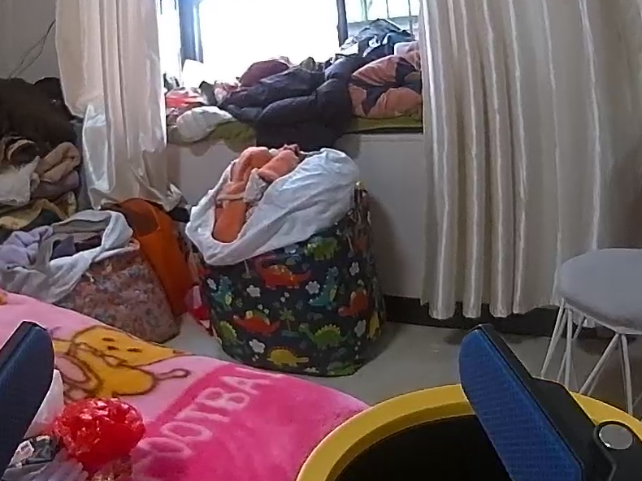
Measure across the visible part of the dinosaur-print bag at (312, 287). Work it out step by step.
Physical size ≈ 51.3 cm
Edges: (205, 303), (377, 278)
Apparent size = √((377 - 205)² + (303 - 278)²) = 174 px
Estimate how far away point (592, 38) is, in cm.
101.8
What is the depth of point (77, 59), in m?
2.033
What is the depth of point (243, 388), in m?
0.455
